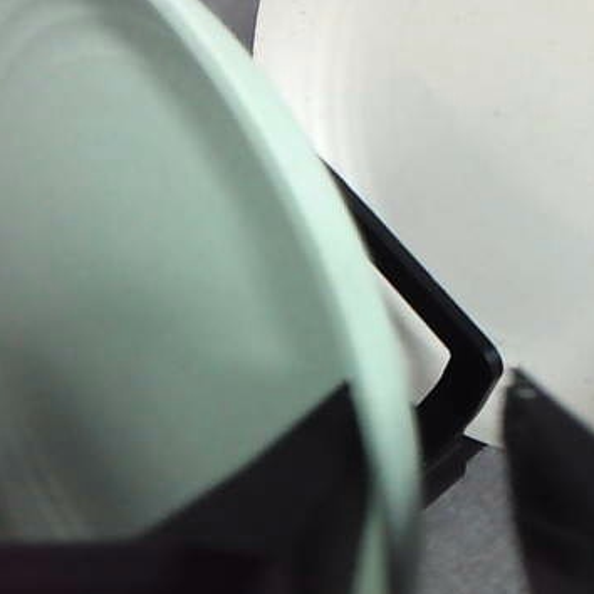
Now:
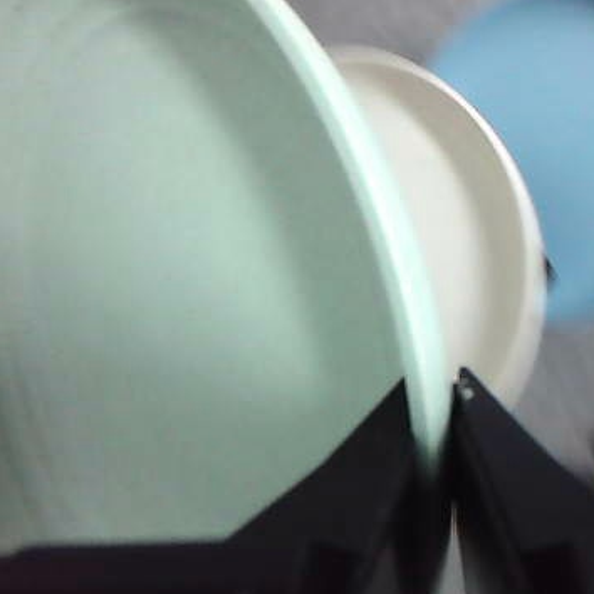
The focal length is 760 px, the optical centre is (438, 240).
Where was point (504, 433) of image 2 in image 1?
on the gripper
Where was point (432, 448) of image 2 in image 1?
on the gripper
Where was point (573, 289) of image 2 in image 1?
out of view
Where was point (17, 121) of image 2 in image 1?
out of view
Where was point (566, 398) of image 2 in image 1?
out of view
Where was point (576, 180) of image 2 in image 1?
out of view
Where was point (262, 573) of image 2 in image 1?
on the gripper
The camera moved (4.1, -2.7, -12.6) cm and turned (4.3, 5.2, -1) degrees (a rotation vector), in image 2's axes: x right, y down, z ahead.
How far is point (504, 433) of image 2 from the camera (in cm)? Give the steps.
In image 1: it moves with the camera, so can't triangulate
Depth ≈ 10.5 cm
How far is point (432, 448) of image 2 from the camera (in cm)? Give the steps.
In image 1: it moves with the camera, so can't triangulate
Depth ≈ 10.7 cm
